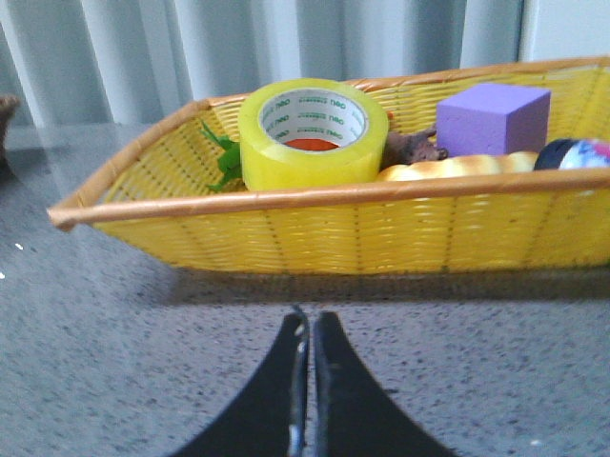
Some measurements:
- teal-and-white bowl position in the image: no teal-and-white bowl in this image
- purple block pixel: x=493, y=116
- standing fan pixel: not in this picture
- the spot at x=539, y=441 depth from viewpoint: 7 inches
